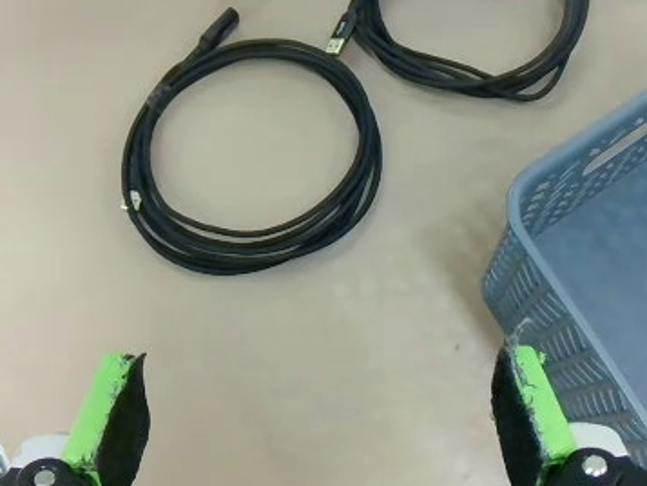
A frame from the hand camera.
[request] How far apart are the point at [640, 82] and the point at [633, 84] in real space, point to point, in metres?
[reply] 0.007 metres.
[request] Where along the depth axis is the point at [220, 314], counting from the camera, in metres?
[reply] 0.392 metres.
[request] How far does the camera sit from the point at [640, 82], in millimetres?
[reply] 429 millimetres.
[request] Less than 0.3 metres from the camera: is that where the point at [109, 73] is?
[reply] Nope.
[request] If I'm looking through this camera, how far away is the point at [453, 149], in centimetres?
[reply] 41.9 centimetres.
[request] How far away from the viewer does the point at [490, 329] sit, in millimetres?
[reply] 383 millimetres.
